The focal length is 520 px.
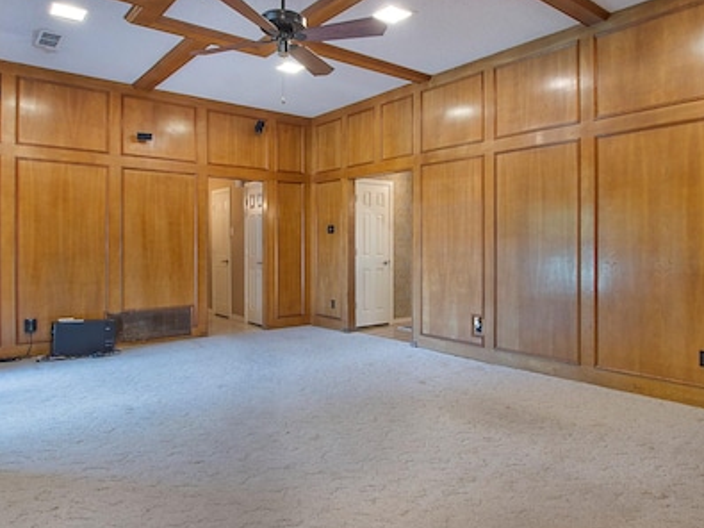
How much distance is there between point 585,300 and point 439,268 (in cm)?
179

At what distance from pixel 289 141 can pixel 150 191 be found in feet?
6.92

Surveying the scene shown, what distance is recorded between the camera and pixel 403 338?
659cm

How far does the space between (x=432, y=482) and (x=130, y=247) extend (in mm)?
5043

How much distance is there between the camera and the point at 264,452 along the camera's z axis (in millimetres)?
3051

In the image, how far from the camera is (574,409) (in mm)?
3640

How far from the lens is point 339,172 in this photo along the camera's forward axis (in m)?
7.25

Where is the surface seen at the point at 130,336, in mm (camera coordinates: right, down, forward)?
(-2540, 828, 6403)

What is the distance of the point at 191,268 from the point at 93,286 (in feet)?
3.61

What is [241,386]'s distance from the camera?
448cm

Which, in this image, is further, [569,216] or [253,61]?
[253,61]

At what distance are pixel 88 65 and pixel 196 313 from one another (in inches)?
121

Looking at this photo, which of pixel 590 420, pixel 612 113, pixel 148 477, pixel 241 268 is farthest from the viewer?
pixel 241 268

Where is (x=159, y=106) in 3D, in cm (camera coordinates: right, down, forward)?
(-234, -195, 663)

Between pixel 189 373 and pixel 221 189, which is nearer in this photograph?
pixel 189 373

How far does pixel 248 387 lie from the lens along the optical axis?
442 centimetres

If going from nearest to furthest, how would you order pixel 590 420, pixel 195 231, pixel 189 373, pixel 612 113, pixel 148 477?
pixel 148 477, pixel 590 420, pixel 612 113, pixel 189 373, pixel 195 231

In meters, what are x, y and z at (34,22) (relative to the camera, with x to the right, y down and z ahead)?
(-2.63, -2.03, 4.56)

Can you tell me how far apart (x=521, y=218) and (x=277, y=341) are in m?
3.29

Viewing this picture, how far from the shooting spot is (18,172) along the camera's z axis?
19.0 feet

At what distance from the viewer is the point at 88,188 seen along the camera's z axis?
618cm

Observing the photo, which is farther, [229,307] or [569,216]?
[229,307]

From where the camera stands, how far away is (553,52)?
4.49m
